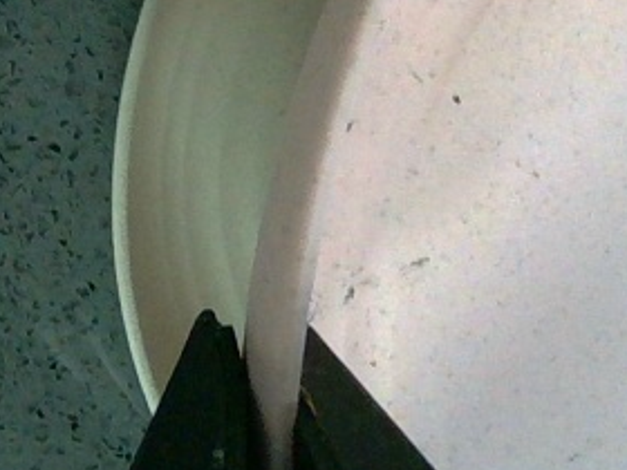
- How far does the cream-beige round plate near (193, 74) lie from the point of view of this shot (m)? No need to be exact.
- 0.16 m
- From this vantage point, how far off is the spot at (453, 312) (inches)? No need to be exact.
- 5 in
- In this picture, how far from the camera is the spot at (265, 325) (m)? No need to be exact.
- 0.09 m
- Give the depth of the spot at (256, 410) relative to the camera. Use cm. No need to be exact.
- 9 cm
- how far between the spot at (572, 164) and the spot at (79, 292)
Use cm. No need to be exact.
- 10 cm
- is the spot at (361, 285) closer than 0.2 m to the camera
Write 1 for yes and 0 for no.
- 1
